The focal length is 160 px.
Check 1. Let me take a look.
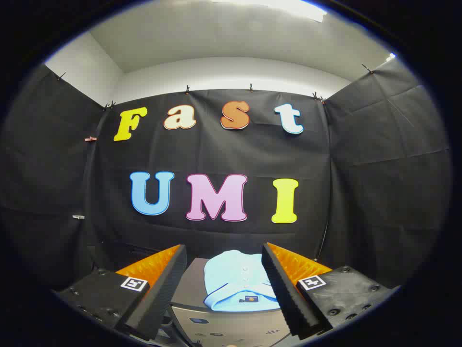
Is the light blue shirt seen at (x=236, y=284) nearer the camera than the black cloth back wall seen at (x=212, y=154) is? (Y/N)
Y.

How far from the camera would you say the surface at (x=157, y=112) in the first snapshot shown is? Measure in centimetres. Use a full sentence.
Looking through the camera, the surface at (x=157, y=112) in the first snapshot shown is about 104.1 centimetres away.

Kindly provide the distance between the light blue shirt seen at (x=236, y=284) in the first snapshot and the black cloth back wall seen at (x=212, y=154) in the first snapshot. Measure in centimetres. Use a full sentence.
Measured point to point, the light blue shirt seen at (x=236, y=284) in the first snapshot and the black cloth back wall seen at (x=212, y=154) in the first snapshot are 81.2 centimetres apart.

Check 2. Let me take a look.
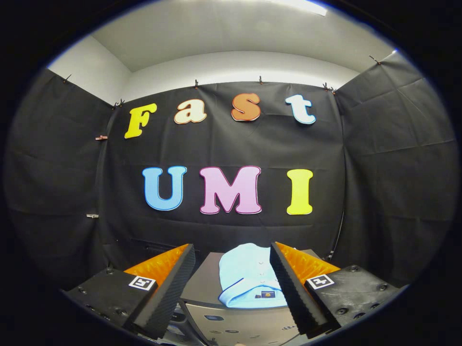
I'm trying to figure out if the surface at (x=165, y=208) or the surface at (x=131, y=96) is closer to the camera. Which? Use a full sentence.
Depth-wise, of the surface at (x=165, y=208) and the surface at (x=131, y=96), the nearer is the surface at (x=165, y=208).

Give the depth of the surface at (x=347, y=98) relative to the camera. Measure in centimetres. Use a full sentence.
The surface at (x=347, y=98) appears at a camera distance of 84.4 centimetres.

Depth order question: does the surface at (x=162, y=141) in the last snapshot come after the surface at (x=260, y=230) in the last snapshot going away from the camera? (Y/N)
Y.

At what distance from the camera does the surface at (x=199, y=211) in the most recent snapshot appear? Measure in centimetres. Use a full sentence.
The camera depth at the surface at (x=199, y=211) in the most recent snapshot is 89.3 centimetres.

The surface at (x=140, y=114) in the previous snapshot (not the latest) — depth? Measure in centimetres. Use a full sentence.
The surface at (x=140, y=114) in the previous snapshot (not the latest) lies at roughly 103.9 centimetres from the camera.

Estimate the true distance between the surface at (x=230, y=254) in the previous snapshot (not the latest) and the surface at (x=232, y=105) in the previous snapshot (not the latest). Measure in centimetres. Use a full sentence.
From the surface at (x=230, y=254) in the previous snapshot (not the latest) to the surface at (x=232, y=105) in the previous snapshot (not the latest) it is 105.5 centimetres.

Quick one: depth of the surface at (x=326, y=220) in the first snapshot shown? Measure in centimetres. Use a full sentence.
The camera depth at the surface at (x=326, y=220) in the first snapshot shown is 88.7 centimetres.

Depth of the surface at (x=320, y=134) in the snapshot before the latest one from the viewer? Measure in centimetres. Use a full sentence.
The photo places the surface at (x=320, y=134) in the snapshot before the latest one at a depth of 101.6 centimetres.

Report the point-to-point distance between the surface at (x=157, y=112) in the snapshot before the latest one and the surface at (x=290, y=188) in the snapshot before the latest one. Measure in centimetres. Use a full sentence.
Going straight from the surface at (x=157, y=112) in the snapshot before the latest one to the surface at (x=290, y=188) in the snapshot before the latest one covers 113.9 centimetres.

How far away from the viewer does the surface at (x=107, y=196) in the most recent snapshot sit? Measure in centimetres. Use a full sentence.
The camera sees the surface at (x=107, y=196) in the most recent snapshot at a depth of 95.0 centimetres.

